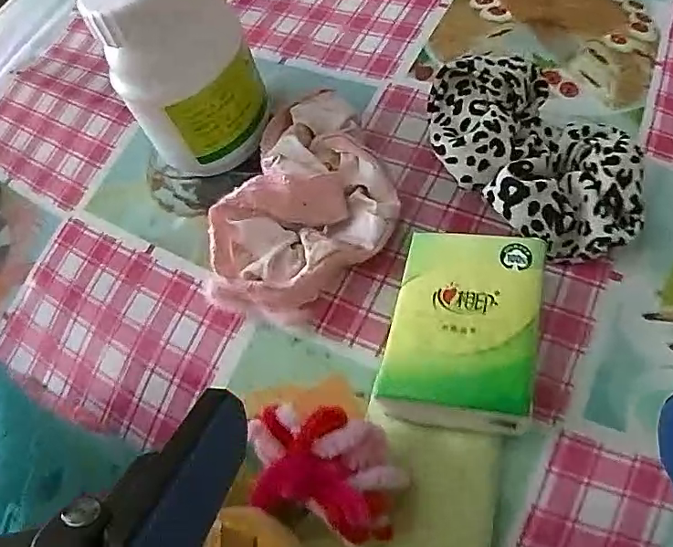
> How do pixel (66,442) and pixel (13,164) compare, which is closer to the camera?
pixel (66,442)
> How do pixel (516,426) and pixel (82,68) compare, which is closer to the camera?
pixel (516,426)
> How do pixel (618,404) and pixel (301,362) compare, which is closer to the camera?
pixel (618,404)
> What's the camera depth reading for pixel (27,106)?
11.7 inches
